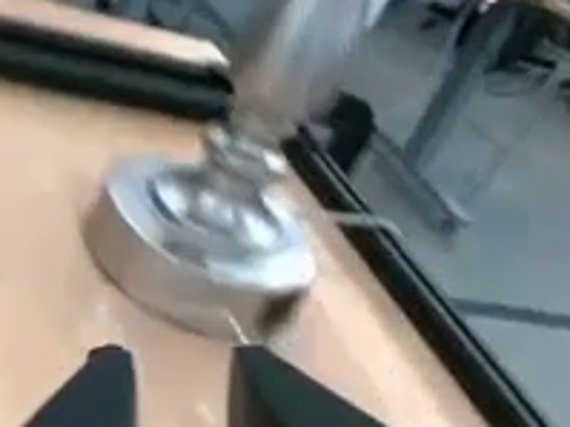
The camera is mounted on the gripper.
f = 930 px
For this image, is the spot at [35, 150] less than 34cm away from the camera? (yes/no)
No.
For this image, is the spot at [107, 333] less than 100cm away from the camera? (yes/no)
Yes.
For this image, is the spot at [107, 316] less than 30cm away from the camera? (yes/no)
No.
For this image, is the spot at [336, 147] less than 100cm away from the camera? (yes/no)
Yes.
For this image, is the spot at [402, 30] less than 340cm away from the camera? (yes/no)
No.
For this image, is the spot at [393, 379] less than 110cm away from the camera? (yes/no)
Yes.
